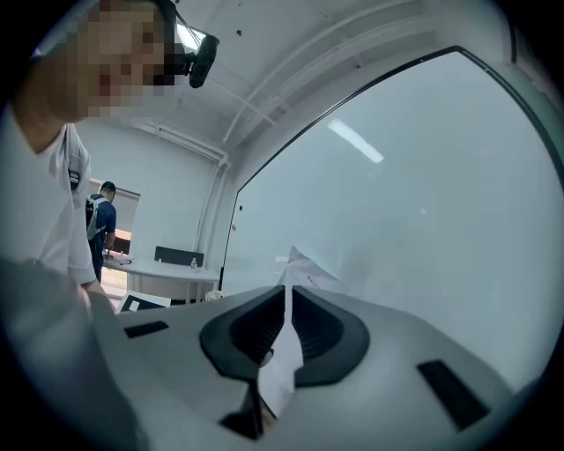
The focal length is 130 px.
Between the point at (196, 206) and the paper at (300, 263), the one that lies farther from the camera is the point at (196, 206).
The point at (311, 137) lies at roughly 1.0 ft from the camera.
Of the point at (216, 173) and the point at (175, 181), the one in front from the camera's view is the point at (175, 181).
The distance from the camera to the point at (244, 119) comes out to 6.8 ft.
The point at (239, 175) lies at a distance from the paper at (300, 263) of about 8.0 ft.
